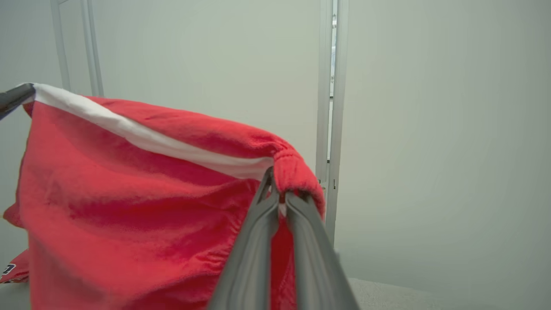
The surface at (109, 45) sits eighty-seven centimetres from the camera.
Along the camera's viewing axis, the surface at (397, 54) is fifty-seven centimetres out.
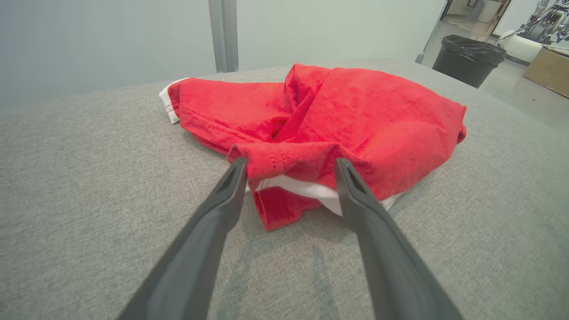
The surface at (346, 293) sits thirteen centimetres from the camera.
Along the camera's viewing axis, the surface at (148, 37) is fifty centimetres out.
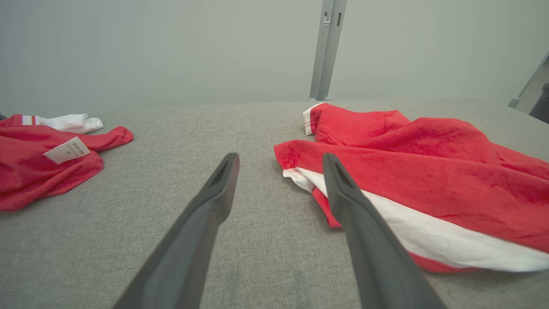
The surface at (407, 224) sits sixteen centimetres from the camera.
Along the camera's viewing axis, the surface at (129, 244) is sixteen centimetres out.
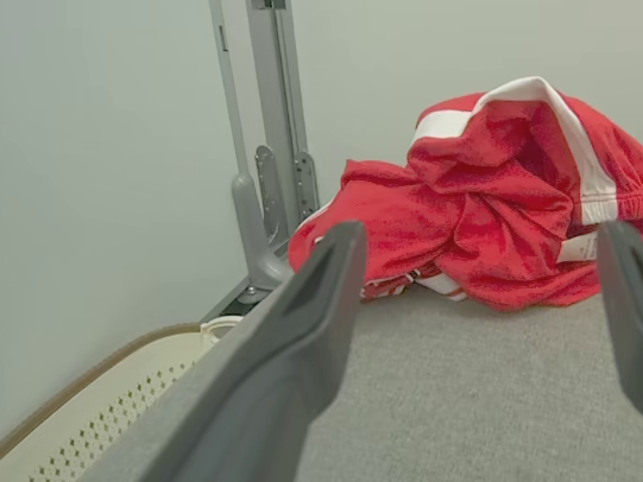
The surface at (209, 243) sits eighty-eight centimetres from the camera.
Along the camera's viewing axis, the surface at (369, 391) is thirty-two centimetres out.
